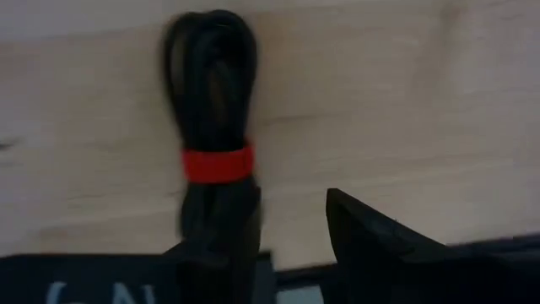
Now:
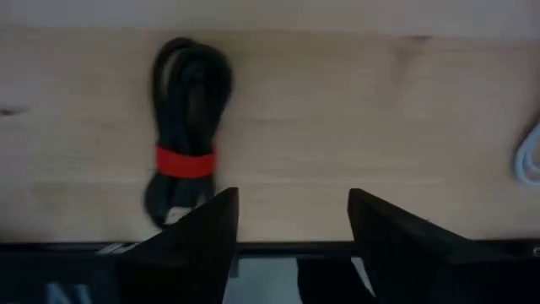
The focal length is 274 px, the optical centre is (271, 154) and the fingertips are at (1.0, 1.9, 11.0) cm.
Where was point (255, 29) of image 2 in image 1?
[276, 5]
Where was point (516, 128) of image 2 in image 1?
out of view
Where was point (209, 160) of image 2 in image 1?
[246, 158]
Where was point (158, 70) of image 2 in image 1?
[168, 54]
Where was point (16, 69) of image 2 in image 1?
[11, 94]
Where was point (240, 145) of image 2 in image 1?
[274, 151]
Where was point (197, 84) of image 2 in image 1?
[215, 63]
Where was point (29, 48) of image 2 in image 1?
[26, 66]
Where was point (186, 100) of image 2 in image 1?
[205, 86]
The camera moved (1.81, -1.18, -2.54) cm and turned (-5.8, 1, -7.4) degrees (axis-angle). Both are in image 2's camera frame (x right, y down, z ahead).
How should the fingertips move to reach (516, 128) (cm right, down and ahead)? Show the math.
Same point in image 1: out of view, so can't triangulate
Depth by eye ≈ 17.6 cm
Right of the camera ≈ 16.0 cm
Down from the camera ≈ -1.7 cm
Offset = (right, down, depth) − fingertips = (16.0, -1.7, 17.6) − (1.0, 1.9, 11.0) = (15.0, -3.6, 6.6) cm
Would closing now pinch that exact spot? no
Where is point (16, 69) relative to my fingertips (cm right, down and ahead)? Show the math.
Same point in image 1: (11, 94)
Lens distortion: small
With the camera's turn undone = (11, 94) rotated by (5.8, -1, 7.4) degrees = (5, 27)
Disparity in y = 27 − 69 = -42 px
Pixels from centre = 27 − 154 = -127 px
Depth = (focal length × move down − pixels from centre × move ahead) / disparity = (274 × (-1.18) − (-127) × (-2.54)) / (-42) = (-323.32 − 322.58) / (-42) = -645.9 / (-42) = 15.4 cm
Right of the camera ≈ -14.5 cm
Down from the camera ≈ -4.8 cm
Offset = (right, down, depth) − fingertips = (-14.5, -4.8, 15.4) − (1.0, 1.9, 11.0) = (-15.5, -6.7, 4.4) cm
Would closing now pinch that exact spot? no
